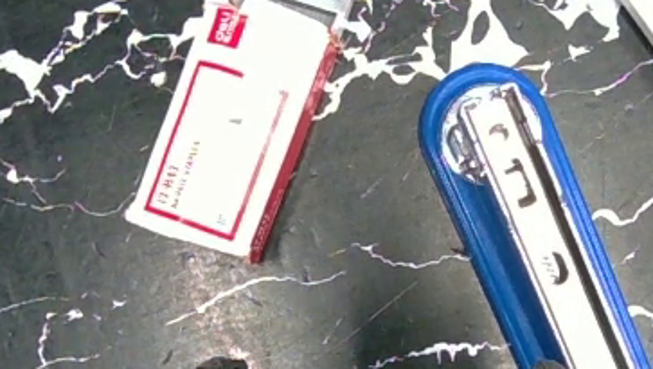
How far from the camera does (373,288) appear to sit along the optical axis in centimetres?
22.6

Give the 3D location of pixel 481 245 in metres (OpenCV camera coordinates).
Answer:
(0.044, 0.017, 0.216)

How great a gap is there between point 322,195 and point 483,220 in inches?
1.88

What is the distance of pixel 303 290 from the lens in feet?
0.75

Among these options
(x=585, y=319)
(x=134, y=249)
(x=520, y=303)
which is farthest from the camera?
(x=134, y=249)

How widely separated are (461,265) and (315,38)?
75 mm

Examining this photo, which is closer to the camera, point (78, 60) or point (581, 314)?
point (581, 314)

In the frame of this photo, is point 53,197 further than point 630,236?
Yes

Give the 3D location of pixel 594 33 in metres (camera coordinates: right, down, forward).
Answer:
(0.078, -0.044, 0.226)

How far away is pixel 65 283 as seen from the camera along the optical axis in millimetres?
237

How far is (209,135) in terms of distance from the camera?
212 millimetres

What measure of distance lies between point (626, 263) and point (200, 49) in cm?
13.3

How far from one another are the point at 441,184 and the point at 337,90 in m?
0.04

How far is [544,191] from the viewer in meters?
0.20

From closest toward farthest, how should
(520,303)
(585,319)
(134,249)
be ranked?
(585,319) < (520,303) < (134,249)

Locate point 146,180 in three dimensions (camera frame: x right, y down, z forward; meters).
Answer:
(-0.047, 0.000, 0.215)

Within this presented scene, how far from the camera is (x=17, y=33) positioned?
0.810ft

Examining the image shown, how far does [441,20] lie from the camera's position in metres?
0.23

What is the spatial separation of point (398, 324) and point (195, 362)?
0.06 metres

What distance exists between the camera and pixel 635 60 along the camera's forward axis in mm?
224

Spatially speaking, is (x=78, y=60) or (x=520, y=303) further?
(x=78, y=60)

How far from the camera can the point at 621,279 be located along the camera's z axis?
0.713ft

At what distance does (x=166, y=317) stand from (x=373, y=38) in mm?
101
